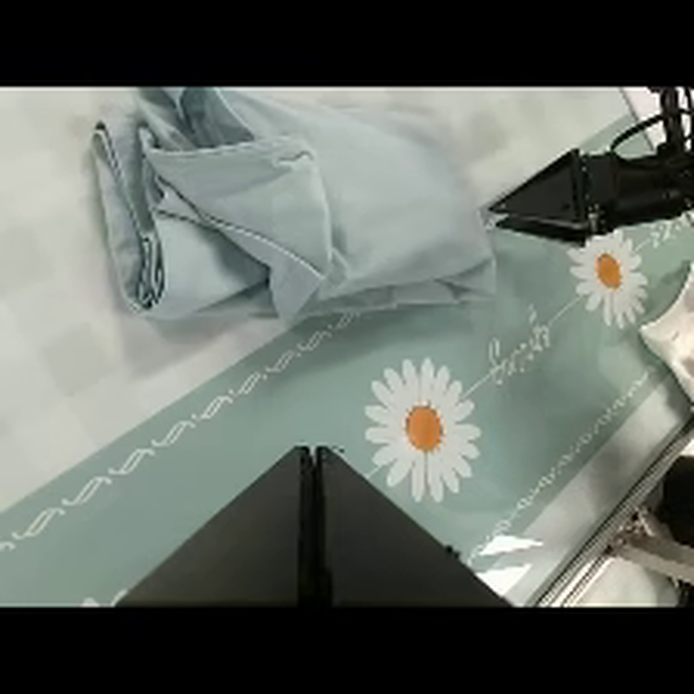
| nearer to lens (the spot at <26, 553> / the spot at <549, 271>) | the spot at <26, 553> |
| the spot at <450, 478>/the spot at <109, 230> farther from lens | the spot at <450, 478> |
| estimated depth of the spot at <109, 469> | 19.4 inches |
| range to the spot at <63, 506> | 18.6 inches |
